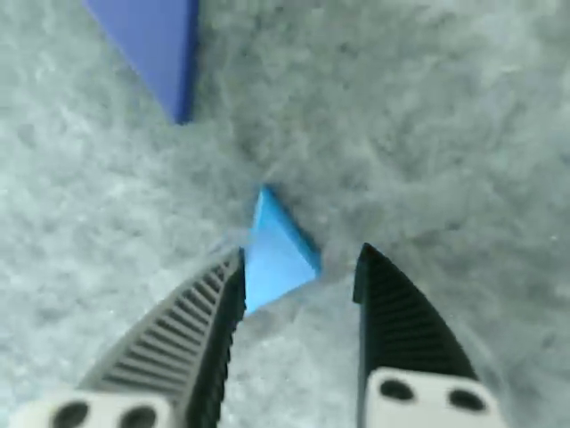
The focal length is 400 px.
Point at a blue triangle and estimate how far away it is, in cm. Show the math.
Location: (281, 262)
Edge pixels: (246, 250), (314, 250)
Span in pixels = 314 - 246 = 68 px
Actual span ≈ 2.2 cm
Depth = focal length × actual span / span in pixels = 400 × 2.2 / 68 = 12.9 cm
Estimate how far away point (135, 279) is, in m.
0.14
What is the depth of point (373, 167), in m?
0.12
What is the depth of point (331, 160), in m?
0.12
